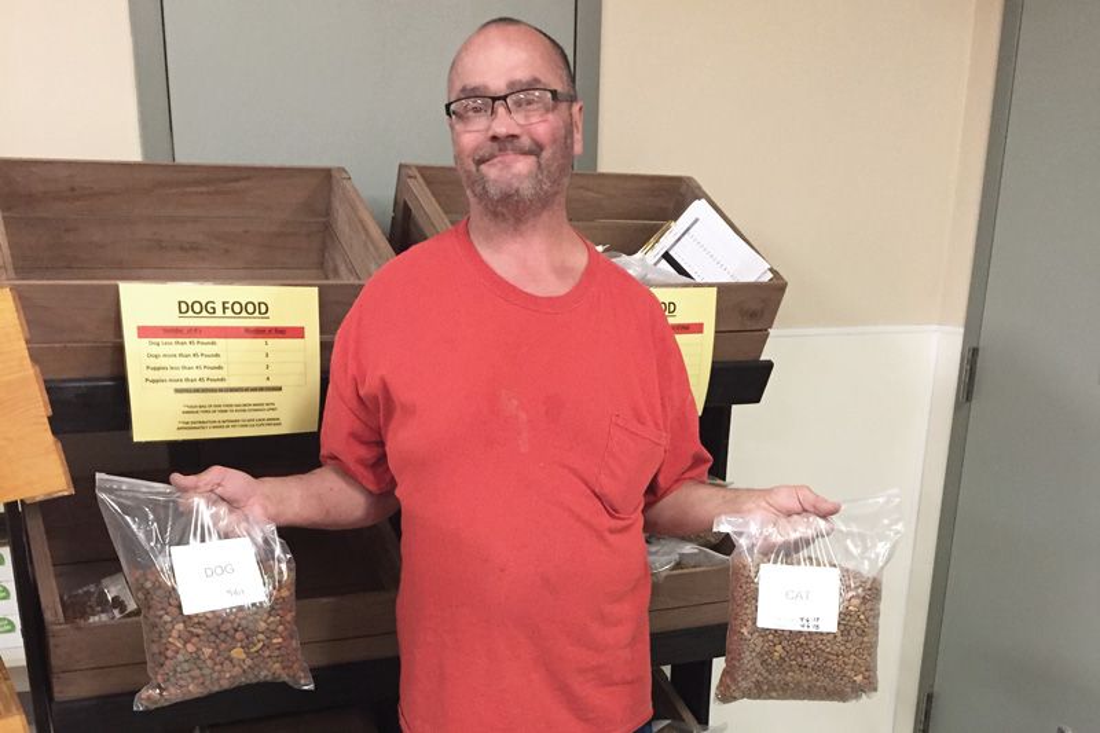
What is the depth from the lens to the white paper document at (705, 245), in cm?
134.8
